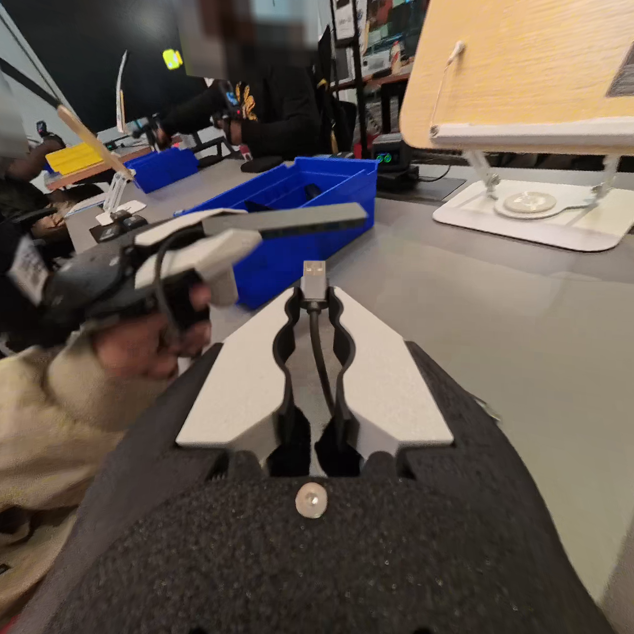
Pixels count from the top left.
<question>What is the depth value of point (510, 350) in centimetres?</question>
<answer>24.7</answer>
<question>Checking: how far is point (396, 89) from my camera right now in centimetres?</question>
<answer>231.2</answer>
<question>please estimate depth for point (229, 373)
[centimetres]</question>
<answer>8.2</answer>
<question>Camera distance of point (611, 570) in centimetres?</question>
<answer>14.4</answer>
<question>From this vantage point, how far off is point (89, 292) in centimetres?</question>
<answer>17.5</answer>
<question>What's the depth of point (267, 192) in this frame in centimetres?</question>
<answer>51.8</answer>
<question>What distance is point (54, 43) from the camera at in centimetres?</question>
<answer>234.2</answer>
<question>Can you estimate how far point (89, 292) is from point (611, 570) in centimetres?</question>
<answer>34.6</answer>
